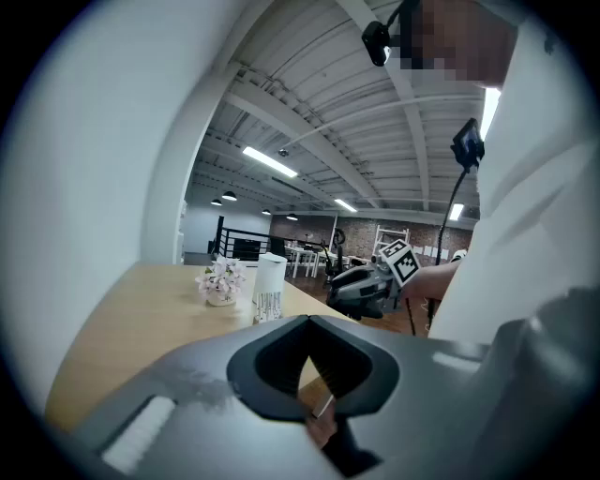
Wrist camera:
Find the depth of the holder at 267,303. (in centimeters) No need to be exact. Reply in plain English.

Estimated at 45 cm.

What's the spatial distance between the holder at 267,303 and point 253,306, in centimeters? No need to be exact. Reply in plain English.

~17 cm

Compare the depth of point 418,248 and point 405,182; which is closer to the camera? Reply in plain English.

Point 405,182 is in front.

